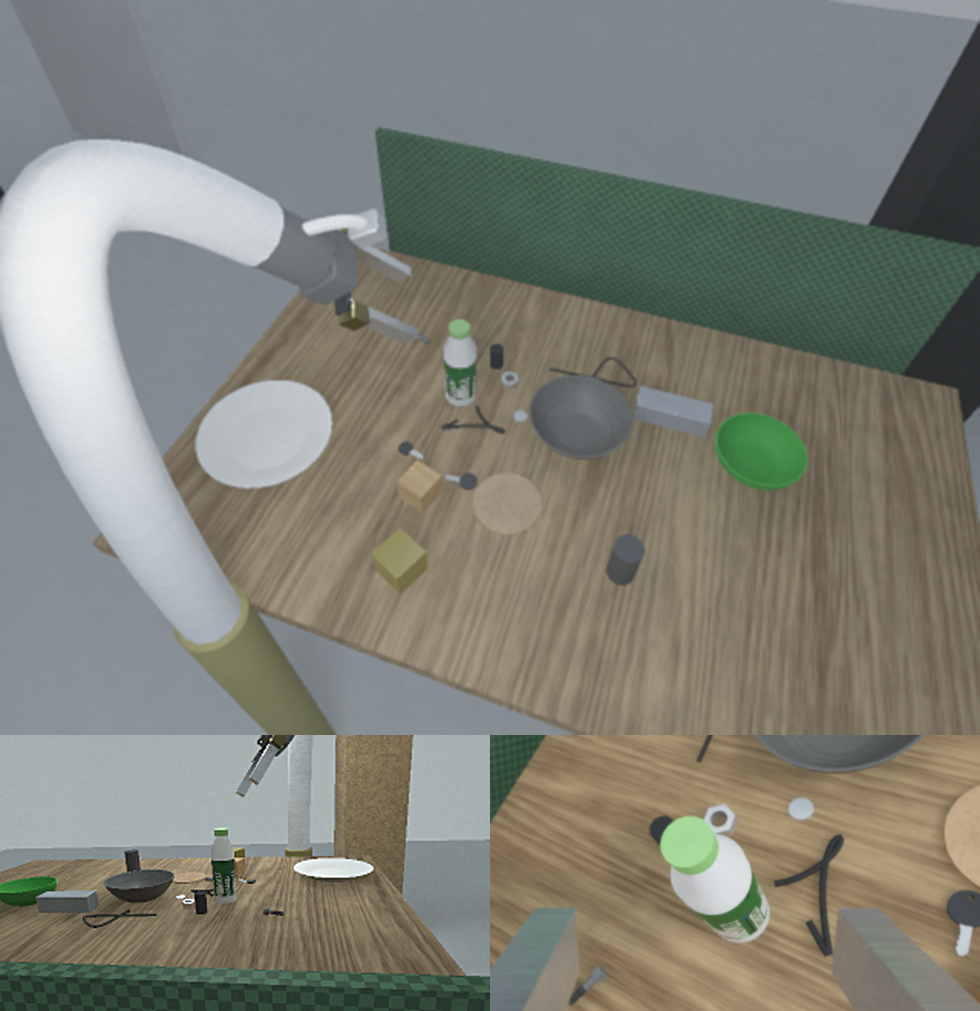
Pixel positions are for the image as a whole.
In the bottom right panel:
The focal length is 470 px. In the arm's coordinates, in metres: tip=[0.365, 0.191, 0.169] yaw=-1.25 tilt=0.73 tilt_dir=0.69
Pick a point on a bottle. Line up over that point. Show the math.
Bottle: pixel (714, 880)
Where the gripper would land, going straight down: (782, 1001)
Offset right in the picture ≈ -0.020 m
Offset up in the picture ≈ 0.056 m
Picture right, in the arm's axes = (cos(yaw), sin(yaw)) = (cos(-1.25), sin(-1.25)) = (0.315, -0.949)
Picture up, in the arm's axes = (-sin(yaw), cos(yaw)) = (0.949, 0.315)
Move = offset right * picture right + offset up * picture up = -0.020 * (0.315, -0.949) + 0.056 * (0.949, 0.315) = (0.047, 0.037) m
Goal = tip + move = (0.365, 0.191) + (0.047, 0.037) = (0.412, 0.228) m
Length of the move = sqrt(0.047^2 + 0.037^2) = 0.060 m
Lined up already (within 0.02 m)? 0.060 >= 0.02, so no
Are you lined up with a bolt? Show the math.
Bolt: pixel (588, 983)
Where the gripper would land, going straight down: (782, 1001)
Offset right in the picture ≈ -0.159 m
Offset up in the picture ≈ 0.017 m
Picture right, in the arm's axes = (cos(yaw), sin(yaw)) = (cos(-1.25), sin(-1.25)) = (0.315, -0.949)
Picture up, in the arm's axes = (-sin(yaw), cos(yaw)) = (0.949, 0.315)
Move = offset right * picture right + offset up * picture up = -0.159 * (0.315, -0.949) + 0.017 * (0.949, 0.315) = (-0.034, 0.156) m
Goal = tip + move = (0.365, 0.191) + (-0.034, 0.156) = (0.331, 0.347) m
Length of the move = sqrt((-0.034)^2 + 0.156^2) = 0.160 m
Lined up (within 0.02 m)? 0.160 >= 0.02, so no
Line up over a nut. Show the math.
Nut: pixel (719, 813)
Where the gripper would land, going straight down: (782, 1001)
Offset right in the picture ≈ -0.041 m
Offset up in the picture ≈ 0.161 m
Picture right, in the arm's axes = (cos(yaw), sin(yaw)) = (cos(-1.25), sin(-1.25)) = (0.315, -0.949)
Picture up, in the arm's axes = (-sin(yaw), cos(yaw)) = (0.949, 0.315)
Move = offset right * picture right + offset up * picture up = -0.041 * (0.315, -0.949) + 0.161 * (0.949, 0.315) = (0.140, 0.090) m
Goal = tip + move = (0.365, 0.191) + (0.140, 0.090) = (0.505, 0.281) m
Length of the move = sqrt(0.140^2 + 0.090^2) = 0.166 m
Lined up already (within 0.02 m)? 0.166 >= 0.02, so no
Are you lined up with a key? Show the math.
Key: pixel (968, 916)
Where the gripper would land, going straight down: (782, 1001)
Offset right in the picture ≈ 0.136 m
Offset up in the picture ≈ 0.054 m
Picture right, in the arm's axes = (cos(yaw), sin(yaw)) = (cos(-1.25), sin(-1.25)) = (0.315, -0.949)
Picture up, in the arm's axes = (-sin(yaw), cos(yaw)) = (0.949, 0.315)
Move = offset right * picture right + offset up * picture up = 0.136 * (0.315, -0.949) + 0.054 * (0.949, 0.315) = (0.094, -0.112) m
Goal = tip + move = (0.365, 0.191) + (0.094, -0.112) = (0.459, 0.079) m
Length of the move = sqrt(0.094^2 + (-0.112)^2) = 0.146 m
Lined up (within 0.02 m)? 0.146 >= 0.02, so no
